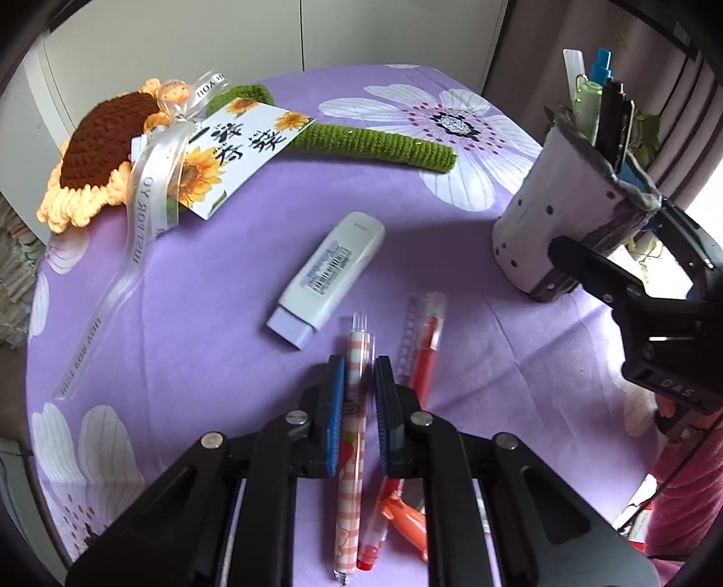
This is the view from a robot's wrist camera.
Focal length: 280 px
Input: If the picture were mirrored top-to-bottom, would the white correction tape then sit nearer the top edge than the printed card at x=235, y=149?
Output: yes
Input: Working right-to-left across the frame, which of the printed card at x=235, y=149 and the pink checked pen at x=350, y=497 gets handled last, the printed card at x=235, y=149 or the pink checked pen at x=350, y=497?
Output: the printed card
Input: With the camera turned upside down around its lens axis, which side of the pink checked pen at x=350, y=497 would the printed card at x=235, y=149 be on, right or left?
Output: right
